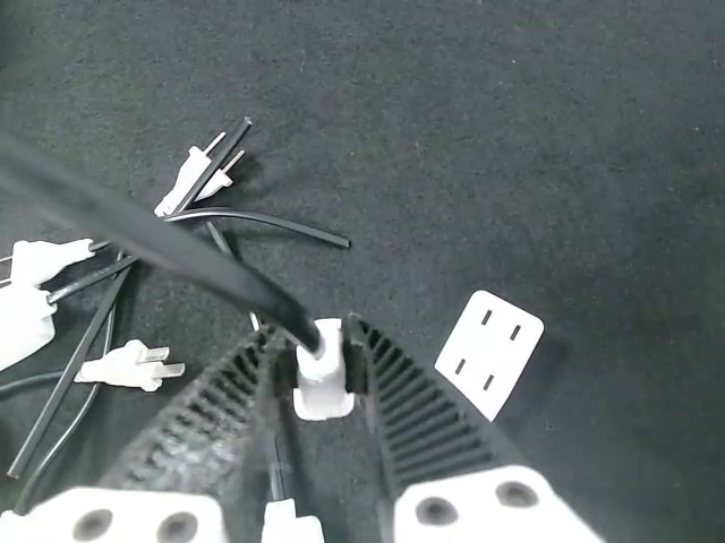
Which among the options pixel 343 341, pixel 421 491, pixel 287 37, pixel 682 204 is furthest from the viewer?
pixel 287 37

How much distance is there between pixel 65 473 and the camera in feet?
0.742

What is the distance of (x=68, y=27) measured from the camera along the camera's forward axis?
1.047ft

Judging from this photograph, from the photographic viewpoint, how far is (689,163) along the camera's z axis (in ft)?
0.734

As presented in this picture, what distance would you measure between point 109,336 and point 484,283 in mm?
175

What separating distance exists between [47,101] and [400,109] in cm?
20.8

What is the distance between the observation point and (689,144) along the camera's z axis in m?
0.227

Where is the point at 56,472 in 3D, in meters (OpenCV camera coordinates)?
(-0.132, 0.092, 0.227)

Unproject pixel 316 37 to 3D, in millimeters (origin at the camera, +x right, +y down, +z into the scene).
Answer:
(-21, -124, 283)

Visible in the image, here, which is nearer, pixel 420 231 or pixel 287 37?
pixel 420 231

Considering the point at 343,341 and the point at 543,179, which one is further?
the point at 543,179

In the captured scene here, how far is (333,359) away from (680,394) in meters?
0.152

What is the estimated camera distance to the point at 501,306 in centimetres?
19.5

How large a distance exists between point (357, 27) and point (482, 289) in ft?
0.525

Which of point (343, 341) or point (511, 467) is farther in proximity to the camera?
point (343, 341)

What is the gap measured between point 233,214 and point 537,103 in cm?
15.5

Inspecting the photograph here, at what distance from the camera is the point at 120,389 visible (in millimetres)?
234

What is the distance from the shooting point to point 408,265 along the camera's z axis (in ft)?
0.758

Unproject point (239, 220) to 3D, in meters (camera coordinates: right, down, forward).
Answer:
(-0.057, -0.022, 0.254)

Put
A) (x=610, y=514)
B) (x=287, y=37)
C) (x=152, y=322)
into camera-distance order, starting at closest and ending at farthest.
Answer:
(x=610, y=514) → (x=152, y=322) → (x=287, y=37)

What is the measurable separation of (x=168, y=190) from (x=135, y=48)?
0.101 m

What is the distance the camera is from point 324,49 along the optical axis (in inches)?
10.99

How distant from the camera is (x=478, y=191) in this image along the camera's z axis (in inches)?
9.32
